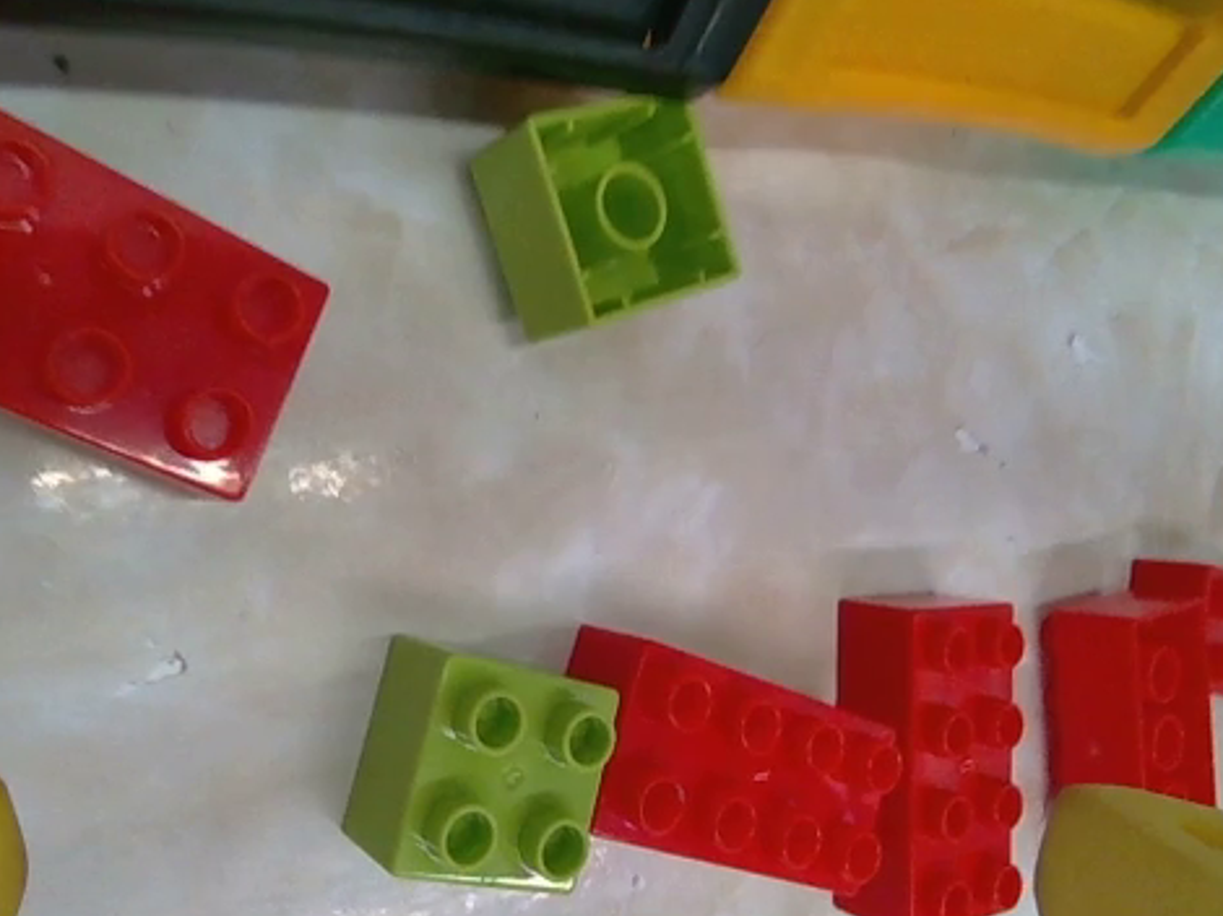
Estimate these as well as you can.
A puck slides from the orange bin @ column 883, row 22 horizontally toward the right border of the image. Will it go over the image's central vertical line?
no

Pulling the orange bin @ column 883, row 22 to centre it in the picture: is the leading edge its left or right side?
left

